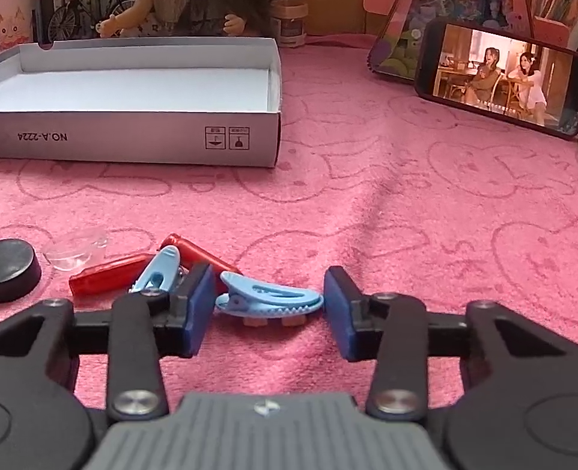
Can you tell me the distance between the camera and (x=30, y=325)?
79 mm

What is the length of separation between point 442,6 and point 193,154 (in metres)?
0.31

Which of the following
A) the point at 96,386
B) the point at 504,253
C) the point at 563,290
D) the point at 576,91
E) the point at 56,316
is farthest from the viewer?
the point at 576,91

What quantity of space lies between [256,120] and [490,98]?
9.68 inches

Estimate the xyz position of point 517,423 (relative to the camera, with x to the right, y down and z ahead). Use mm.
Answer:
(31, 27, 53)

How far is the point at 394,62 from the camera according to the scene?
43.5 centimetres

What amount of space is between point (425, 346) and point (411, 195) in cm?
19.0

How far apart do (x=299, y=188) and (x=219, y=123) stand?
6.1 centimetres

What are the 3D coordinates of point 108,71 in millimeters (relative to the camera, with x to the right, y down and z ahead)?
(-195, -171, 431)

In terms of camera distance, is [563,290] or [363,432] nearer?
[363,432]

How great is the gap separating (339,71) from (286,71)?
6.0cm

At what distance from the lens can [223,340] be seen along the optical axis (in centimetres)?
16.4

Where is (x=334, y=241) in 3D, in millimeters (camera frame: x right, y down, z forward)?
(21, 3, 212)

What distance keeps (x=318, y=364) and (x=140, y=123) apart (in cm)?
17.7

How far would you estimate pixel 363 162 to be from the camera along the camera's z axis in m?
0.28

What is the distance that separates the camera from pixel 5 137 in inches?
9.87

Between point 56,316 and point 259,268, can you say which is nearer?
point 56,316

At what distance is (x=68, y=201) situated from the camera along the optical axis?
230 mm

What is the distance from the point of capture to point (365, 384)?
151 mm

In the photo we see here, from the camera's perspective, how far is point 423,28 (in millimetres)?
410

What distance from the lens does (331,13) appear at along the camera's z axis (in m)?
0.57

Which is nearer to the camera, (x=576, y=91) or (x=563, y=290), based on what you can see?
(x=563, y=290)

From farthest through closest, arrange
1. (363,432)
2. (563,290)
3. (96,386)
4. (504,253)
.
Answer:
(504,253), (563,290), (96,386), (363,432)
